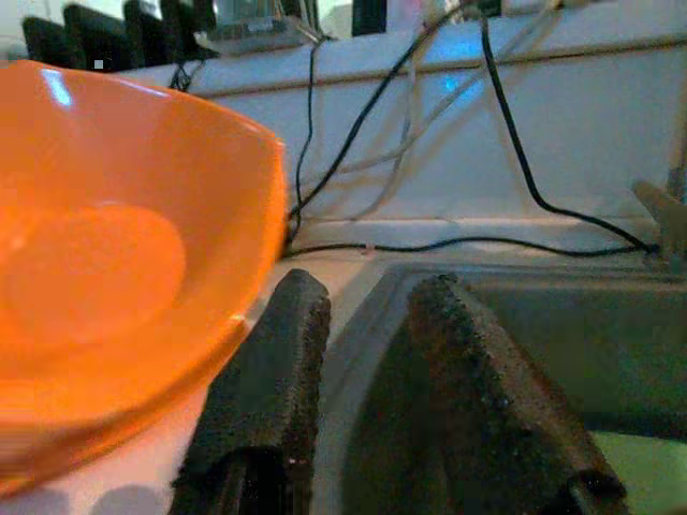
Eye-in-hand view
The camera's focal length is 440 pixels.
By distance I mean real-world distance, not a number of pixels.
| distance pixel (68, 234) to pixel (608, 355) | 42.6 centimetres |
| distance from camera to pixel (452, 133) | 45.3 centimetres |
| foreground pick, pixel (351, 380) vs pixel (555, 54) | Pixel (351, 380) |
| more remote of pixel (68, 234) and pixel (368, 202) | Pixel (368, 202) |
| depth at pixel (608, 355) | 37.9 centimetres |
